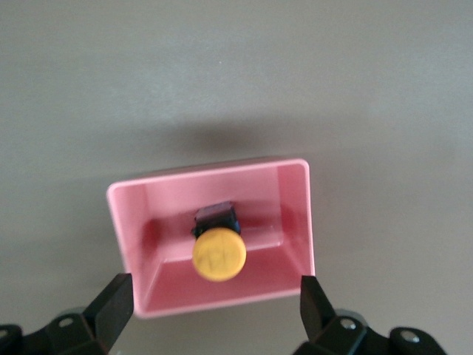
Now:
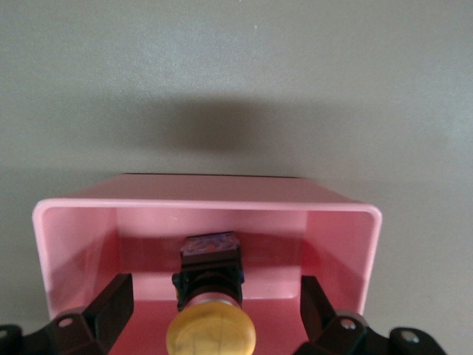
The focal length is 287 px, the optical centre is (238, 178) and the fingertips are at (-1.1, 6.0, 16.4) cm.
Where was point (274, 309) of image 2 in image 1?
[266, 252]
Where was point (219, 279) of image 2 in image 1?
[221, 225]
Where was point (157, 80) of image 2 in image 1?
[162, 107]
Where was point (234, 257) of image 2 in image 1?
[229, 213]
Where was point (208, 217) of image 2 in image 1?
[210, 190]
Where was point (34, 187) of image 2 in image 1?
[94, 190]
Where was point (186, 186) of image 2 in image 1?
[192, 168]
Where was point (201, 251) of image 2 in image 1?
[208, 213]
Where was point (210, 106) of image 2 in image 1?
[199, 118]
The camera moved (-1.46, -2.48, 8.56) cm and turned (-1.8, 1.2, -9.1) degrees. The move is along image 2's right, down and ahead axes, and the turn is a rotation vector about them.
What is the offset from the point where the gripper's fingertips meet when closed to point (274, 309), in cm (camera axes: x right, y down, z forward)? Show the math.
Same point in image 1: (266, 252)
Lens distortion: small
Corrected for the turn = (266, 252) rotated by (1.8, -1.2, 9.1) degrees = (249, 245)
Disparity in y = 245 − 309 = -64 px
Pixels from centre = 245 − 178 = 67 px
Depth = (focal length × move down − pixels from centre × move ahead) ÷ disparity = (287 × (-2.48) − 67 × 8.56) ÷ (-64) = (-711.76 − 573.52) ÷ (-64) = -1285.28 ÷ (-64) = 20.1 cm
Right of the camera = (x − centre x) × depth ÷ focal length = (274 − 238) × 20.1 ÷ 287 = 2.5 cm
Down from the camera = (y − centre y) × depth ÷ focal length = (309 − 178) × 20.1 ÷ 287 = 9.2 cm
From the fingertips = (right, down, depth) − fingertips = (2.5, 9.2, 20.1) − (-1.1, 6.0, 16.4) = (3.6, 3.2, 3.7) cm
Is that point where the fingertips would close? no
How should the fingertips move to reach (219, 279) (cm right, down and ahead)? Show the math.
Same point in image 1: (221, 225)
Lens distortion: small
Corrected for the turn = (221, 225) rotated by (1.8, -1.2, 9.1) degrees = (209, 212)
Disparity in y = 212 − 279 = -67 px
Pixels from centre = 212 − 178 = 34 px
Depth = (focal length × move down − pixels from centre × move ahead) ÷ disparity = (287 × (-2.48) − 34 × 8.56) ÷ (-67) = (-711.76 − 291.04) ÷ (-67) = -1002.8 ÷ (-67) = 15.0 cm
Right of the camera = (x − centre x) × depth ÷ focal length = (219 − 238) × 15.0 ÷ 287 = -1.0 cm
Down from the camera = (y − centre y) × depth ÷ focal length = (279 − 178) × 15.0 ÷ 287 = 5.3 cm
From the fingertips = (right, down, depth) − fingertips = (-1.0, 5.3, 15.0) − (-1.1, 6.0, 16.4) = (0.1, -0.7, -1.4) cm
Is that point where the fingertips would close? yes
